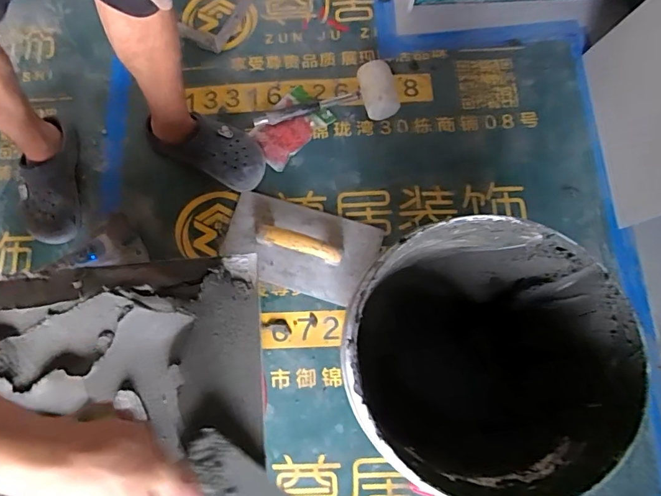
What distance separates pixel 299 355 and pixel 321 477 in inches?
8.20

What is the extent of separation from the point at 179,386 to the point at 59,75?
853 mm

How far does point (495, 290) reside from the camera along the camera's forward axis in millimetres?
655

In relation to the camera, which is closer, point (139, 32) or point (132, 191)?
point (139, 32)

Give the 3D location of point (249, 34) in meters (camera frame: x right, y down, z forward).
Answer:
(-0.180, -0.471, 0.996)

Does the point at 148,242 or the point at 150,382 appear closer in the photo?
the point at 150,382

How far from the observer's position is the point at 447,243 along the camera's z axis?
61.0cm

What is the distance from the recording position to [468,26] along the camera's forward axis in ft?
3.38

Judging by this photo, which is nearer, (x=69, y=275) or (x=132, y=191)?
(x=69, y=275)

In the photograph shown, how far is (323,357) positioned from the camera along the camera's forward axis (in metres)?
0.84

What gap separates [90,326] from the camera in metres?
0.48

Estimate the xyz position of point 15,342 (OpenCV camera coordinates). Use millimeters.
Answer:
(-347, 105, 479)

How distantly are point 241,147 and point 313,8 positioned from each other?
378mm

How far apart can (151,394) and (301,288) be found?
0.42m

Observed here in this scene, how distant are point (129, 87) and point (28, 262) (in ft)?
1.38

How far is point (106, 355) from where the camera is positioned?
18.54 inches

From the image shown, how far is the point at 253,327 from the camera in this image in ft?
1.65

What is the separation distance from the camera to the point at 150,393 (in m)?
0.47

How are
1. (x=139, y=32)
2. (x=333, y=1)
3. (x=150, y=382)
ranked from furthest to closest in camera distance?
(x=333, y=1) > (x=139, y=32) > (x=150, y=382)

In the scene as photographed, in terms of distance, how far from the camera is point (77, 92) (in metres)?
0.97

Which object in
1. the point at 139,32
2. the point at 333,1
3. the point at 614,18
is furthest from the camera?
the point at 333,1

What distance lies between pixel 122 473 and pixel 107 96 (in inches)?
36.04

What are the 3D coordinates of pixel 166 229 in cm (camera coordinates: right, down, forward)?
(-33.9, -3.9, 91.7)
